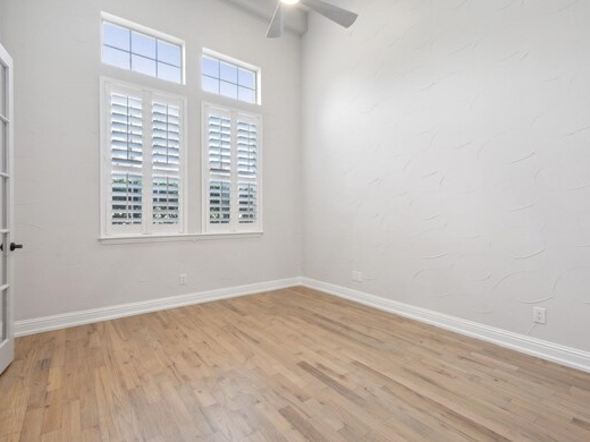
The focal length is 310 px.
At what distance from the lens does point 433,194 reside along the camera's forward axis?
3179 millimetres

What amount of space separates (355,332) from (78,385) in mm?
2176

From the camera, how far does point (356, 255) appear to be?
4.11m

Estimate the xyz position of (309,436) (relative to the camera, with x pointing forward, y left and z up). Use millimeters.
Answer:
(1615, -80, -1110)

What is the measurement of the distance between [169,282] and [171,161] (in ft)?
4.81

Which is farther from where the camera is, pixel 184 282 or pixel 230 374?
pixel 184 282

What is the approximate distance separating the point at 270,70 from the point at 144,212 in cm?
273

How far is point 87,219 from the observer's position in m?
3.45

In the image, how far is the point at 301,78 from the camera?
5019 millimetres

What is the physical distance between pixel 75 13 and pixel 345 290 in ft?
14.1

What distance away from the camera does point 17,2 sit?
122 inches

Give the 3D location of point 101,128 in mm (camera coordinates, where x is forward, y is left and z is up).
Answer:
(3491, 2015, 975)

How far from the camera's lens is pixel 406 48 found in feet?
11.2

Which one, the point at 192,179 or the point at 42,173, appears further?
the point at 192,179

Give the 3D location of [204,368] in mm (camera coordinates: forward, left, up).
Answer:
(2391, 655, -1095)

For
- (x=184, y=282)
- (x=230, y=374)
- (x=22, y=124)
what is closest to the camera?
(x=230, y=374)

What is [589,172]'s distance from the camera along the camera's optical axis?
2150mm

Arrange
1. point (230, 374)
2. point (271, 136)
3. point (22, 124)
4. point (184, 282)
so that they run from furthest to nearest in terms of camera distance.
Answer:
point (271, 136)
point (184, 282)
point (22, 124)
point (230, 374)

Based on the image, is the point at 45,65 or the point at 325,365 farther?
the point at 45,65

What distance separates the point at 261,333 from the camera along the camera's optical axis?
9.98 feet

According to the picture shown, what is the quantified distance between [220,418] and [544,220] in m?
2.75

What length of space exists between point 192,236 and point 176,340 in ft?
4.82

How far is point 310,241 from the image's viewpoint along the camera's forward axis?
490cm
